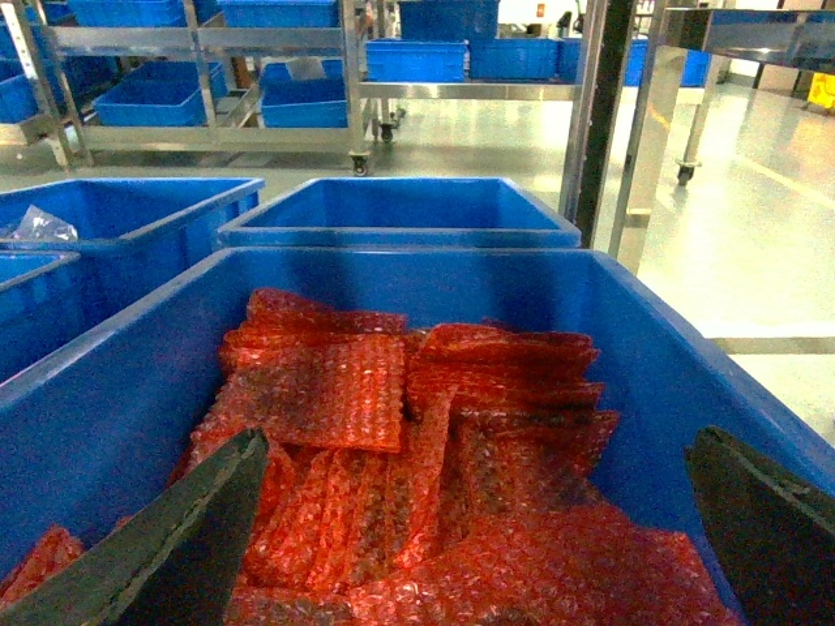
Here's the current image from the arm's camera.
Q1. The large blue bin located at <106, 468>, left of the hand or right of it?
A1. left

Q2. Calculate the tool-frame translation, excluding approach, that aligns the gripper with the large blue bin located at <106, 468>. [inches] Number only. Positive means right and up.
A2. -7.2, -5.4

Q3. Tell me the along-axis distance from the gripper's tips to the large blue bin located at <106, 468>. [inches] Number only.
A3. 4.9

